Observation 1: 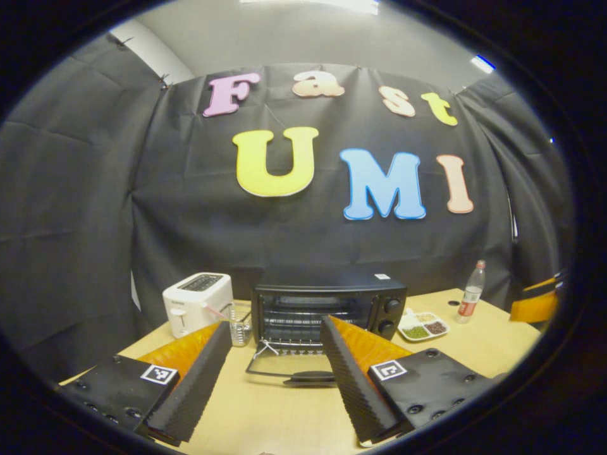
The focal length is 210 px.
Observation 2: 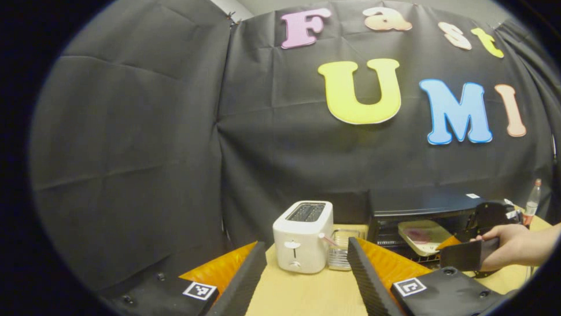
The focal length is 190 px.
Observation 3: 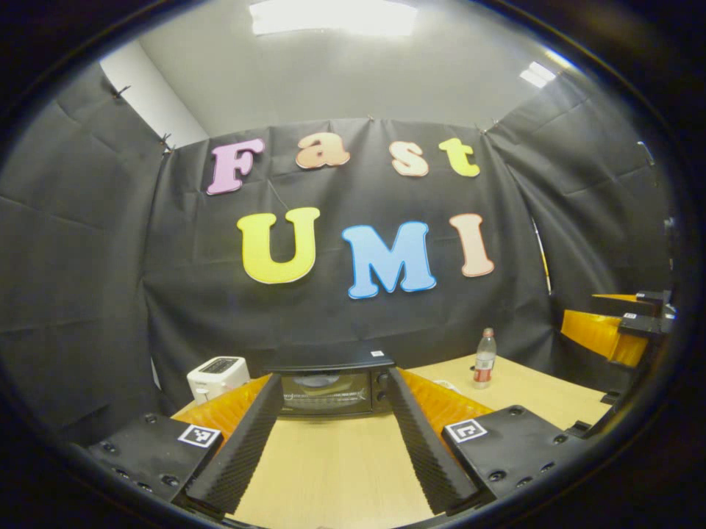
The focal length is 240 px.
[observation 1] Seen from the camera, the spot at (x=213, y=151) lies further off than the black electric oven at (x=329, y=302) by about 13.9 cm.
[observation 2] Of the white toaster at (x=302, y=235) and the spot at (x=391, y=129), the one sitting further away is the spot at (x=391, y=129).
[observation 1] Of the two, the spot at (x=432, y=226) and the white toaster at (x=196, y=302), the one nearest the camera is the white toaster at (x=196, y=302).
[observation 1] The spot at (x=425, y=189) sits 76.4 cm from the camera.
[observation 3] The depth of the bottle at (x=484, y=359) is 58.1 cm.
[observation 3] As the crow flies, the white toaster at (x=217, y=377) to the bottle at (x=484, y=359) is 77.9 cm.
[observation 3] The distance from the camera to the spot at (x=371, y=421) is 51.3 cm.
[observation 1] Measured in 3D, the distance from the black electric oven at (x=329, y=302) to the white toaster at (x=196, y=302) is 41.1 cm.
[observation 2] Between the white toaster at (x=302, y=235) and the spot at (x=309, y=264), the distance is 10.7 cm.
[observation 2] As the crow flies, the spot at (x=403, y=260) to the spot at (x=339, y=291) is 38.2 cm.
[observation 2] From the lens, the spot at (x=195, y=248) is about 62.8 cm away.
